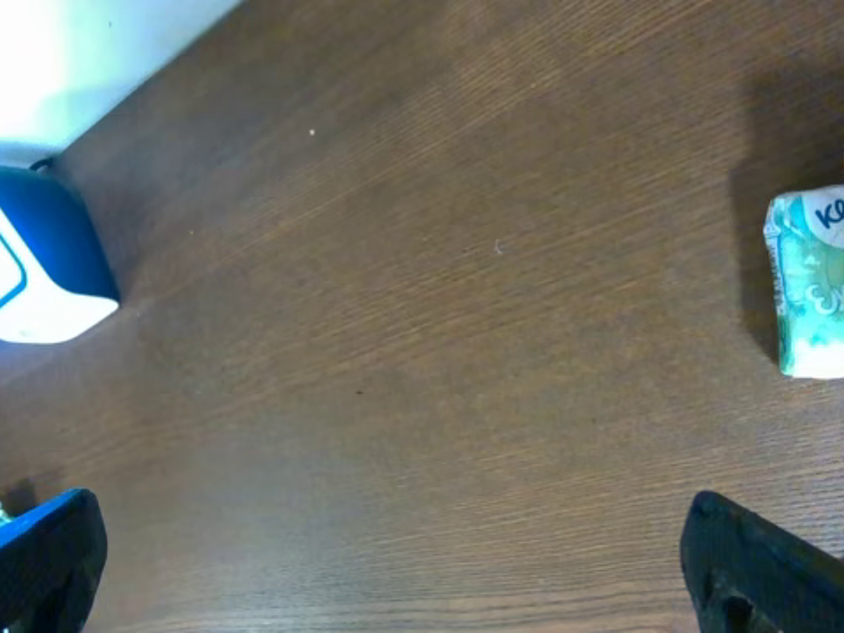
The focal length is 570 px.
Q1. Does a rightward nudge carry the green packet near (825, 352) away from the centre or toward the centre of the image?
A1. away from the centre

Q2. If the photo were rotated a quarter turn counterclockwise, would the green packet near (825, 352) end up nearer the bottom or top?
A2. top

